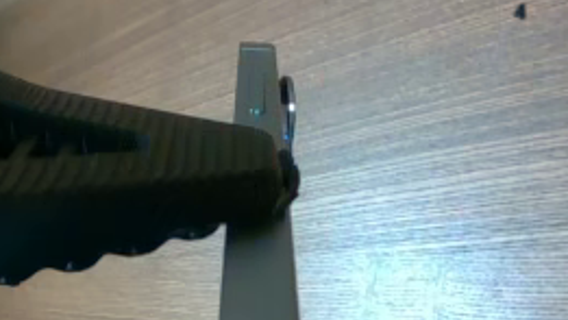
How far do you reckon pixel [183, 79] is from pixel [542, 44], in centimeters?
25.0 cm
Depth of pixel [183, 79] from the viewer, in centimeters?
48.7 cm
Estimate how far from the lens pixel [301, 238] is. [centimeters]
36.4 cm
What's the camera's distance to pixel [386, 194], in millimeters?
338 mm
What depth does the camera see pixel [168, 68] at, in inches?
19.9 in
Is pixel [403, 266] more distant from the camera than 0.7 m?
no
